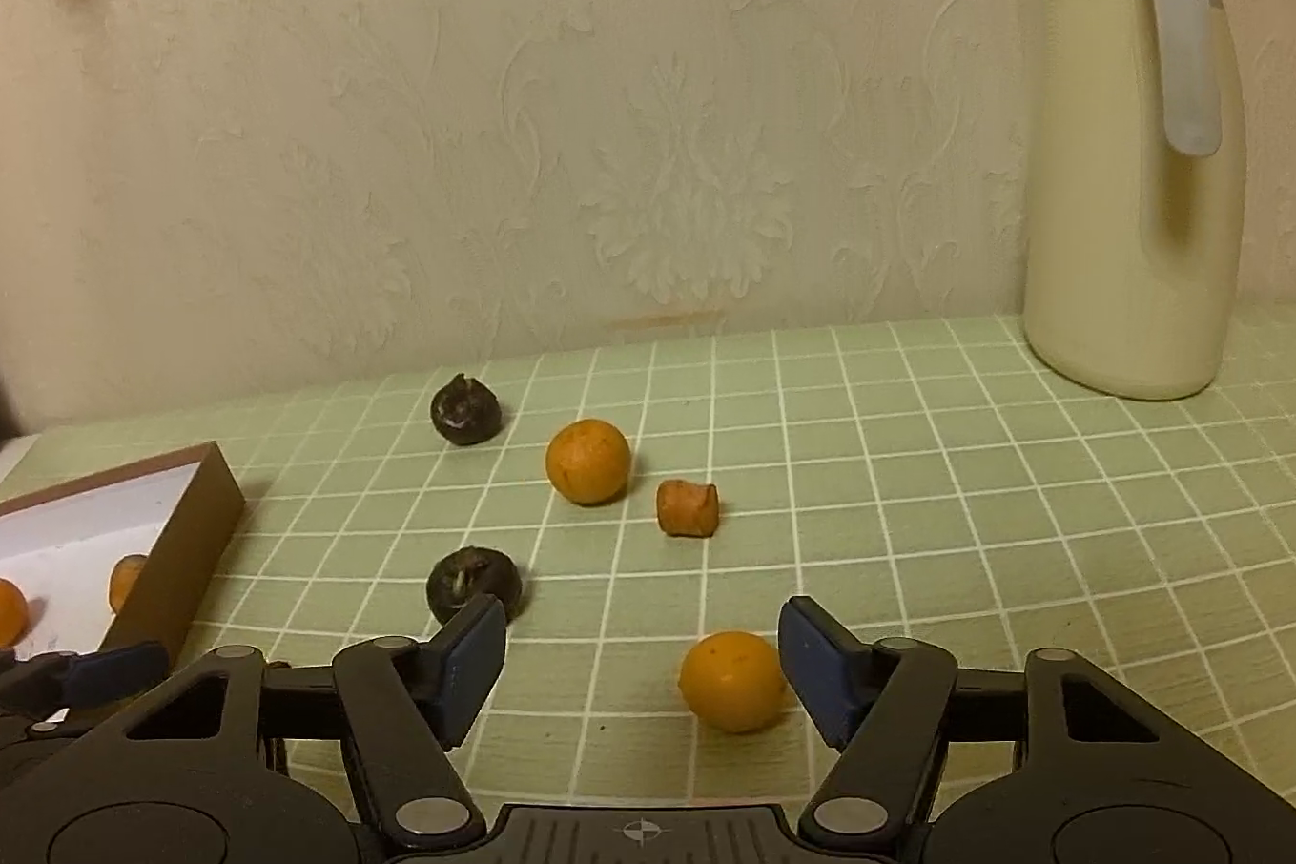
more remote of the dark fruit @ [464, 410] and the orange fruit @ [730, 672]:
The dark fruit
